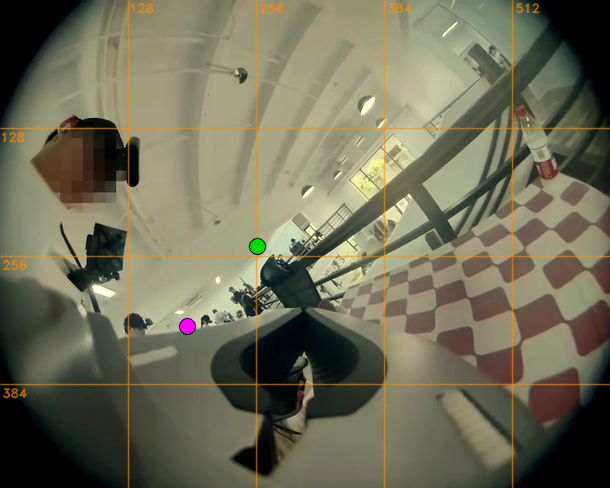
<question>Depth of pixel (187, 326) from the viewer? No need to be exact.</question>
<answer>3.9 metres</answer>
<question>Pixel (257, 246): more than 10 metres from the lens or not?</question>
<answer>no</answer>
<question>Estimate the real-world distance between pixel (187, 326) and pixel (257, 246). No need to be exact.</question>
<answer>4.1 metres</answer>
